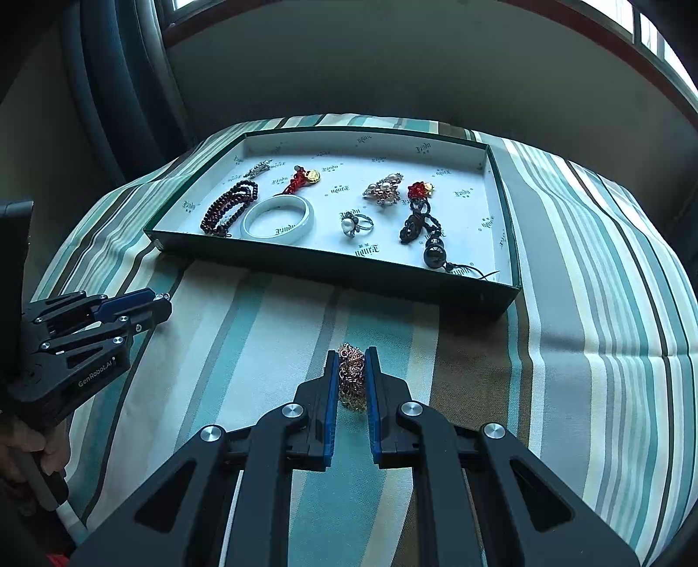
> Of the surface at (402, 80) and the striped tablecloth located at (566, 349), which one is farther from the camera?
the surface at (402, 80)
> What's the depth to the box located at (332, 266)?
Approximately 0.175 metres.
